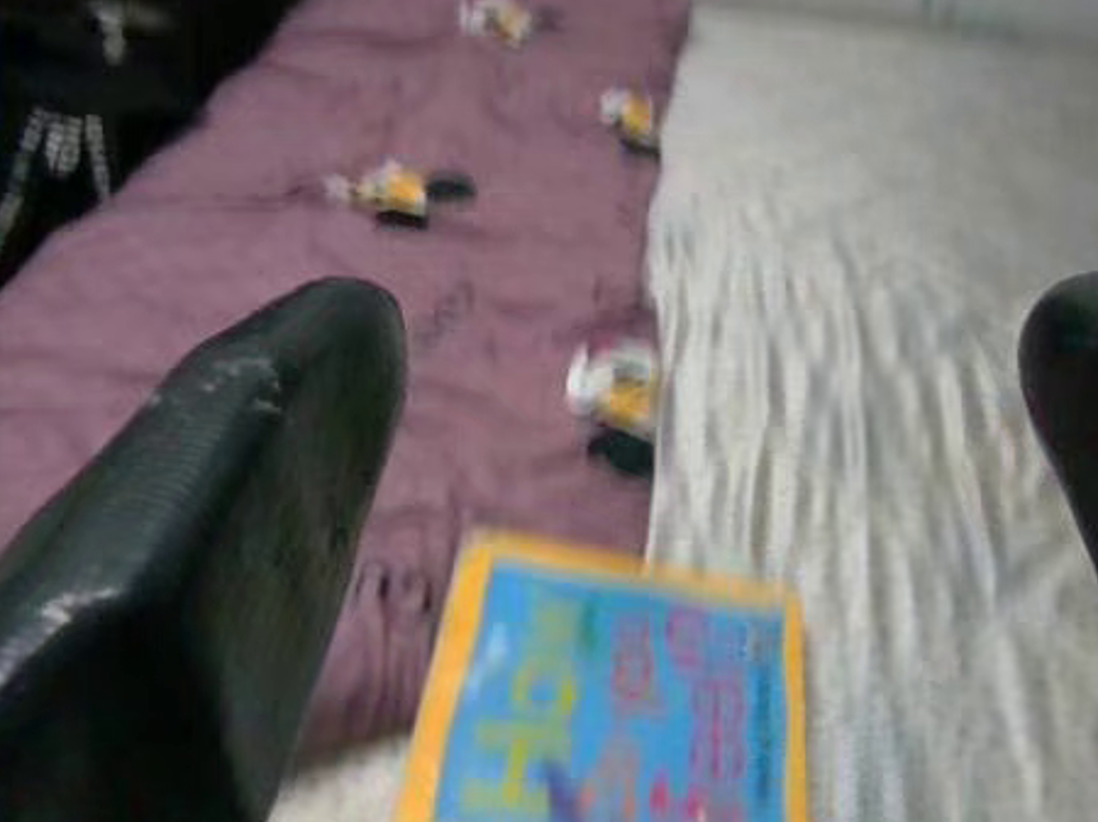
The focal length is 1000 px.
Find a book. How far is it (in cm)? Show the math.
Position in the image: (611, 728)
Edge pixels: (425, 693), (803, 693)
Span in the image = 803 - 425 = 378 px
Real span ~ 18.5 cm
Depth = focal length * real span / span in the image = 1000 * 18.5 / 378 = 48.9 cm
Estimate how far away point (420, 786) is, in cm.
42.9
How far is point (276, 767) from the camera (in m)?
0.07
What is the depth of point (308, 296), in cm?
8.7
